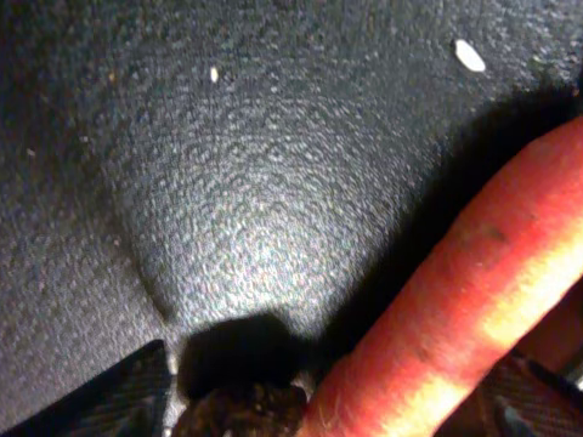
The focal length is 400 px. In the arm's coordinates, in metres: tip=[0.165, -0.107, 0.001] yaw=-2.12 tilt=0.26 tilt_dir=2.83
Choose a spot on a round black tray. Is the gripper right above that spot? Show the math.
Round black tray: pixel (181, 182)
Spot straight below the gripper: (321, 317)
Offset right in the image ~ -0.027 m
Offset up in the image ~ 0.046 m
Image right, in the arm's axes = (cos(yaw), sin(yaw)) = (cos(-2.12), sin(-2.12)) = (-0.522, -0.853)
Image up, in the arm's axes = (-sin(yaw), cos(yaw)) = (0.853, -0.522)
Move = offset right * image right + offset up * image up = -0.027 * (-0.522, -0.853) + 0.046 * (0.853, -0.522) = (0.053, -0.001) m
Target = tip + move = (0.165, -0.107) + (0.053, -0.001) = (0.218, -0.108) m
Length of the move = sqrt(0.053**2 + (-0.001)**2) = 0.053 m
Lined up (within 0.02 m)? 0.053 >= 0.02, so no
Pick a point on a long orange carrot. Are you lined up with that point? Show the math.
Long orange carrot: pixel (486, 279)
Spot straight below the gripper: (321, 317)
Offset right in the image ~ 0.029 m
Offset up in the image ~ 0.034 m
Image right, in the arm's axes = (cos(yaw), sin(yaw)) = (cos(-2.12), sin(-2.12)) = (-0.522, -0.853)
Image up, in the arm's axes = (-sin(yaw), cos(yaw)) = (0.853, -0.522)
Move = offset right * image right + offset up * image up = 0.029 * (-0.522, -0.853) + 0.034 * (0.853, -0.522) = (0.014, -0.042) m
Target = tip + move = (0.165, -0.107) + (0.014, -0.042) = (0.179, -0.149) m
Length of the move = sqrt(0.014**2 + (-0.042)**2) = 0.044 m
Lined up (within 0.02 m)? 0.044 >= 0.02, so no
